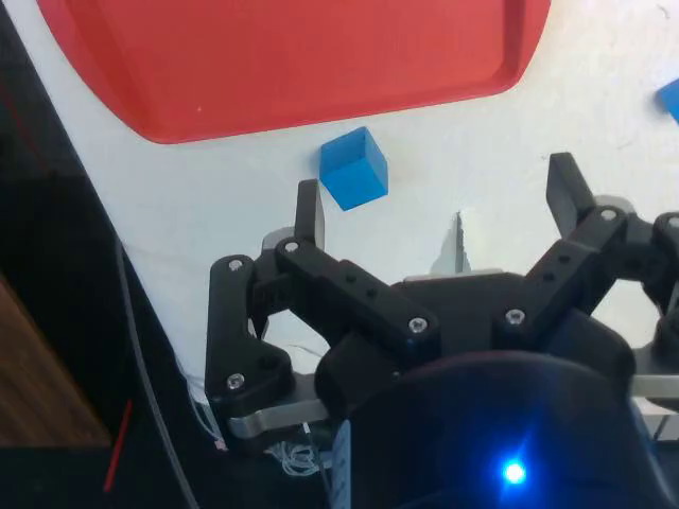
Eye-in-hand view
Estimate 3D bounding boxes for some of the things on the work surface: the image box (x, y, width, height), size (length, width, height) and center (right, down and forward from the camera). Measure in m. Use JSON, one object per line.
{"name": "blue cube", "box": [320, 127, 68, 84], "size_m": [0.052, 0.049, 0.052], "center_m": [0.016, -0.086, 0.614]}

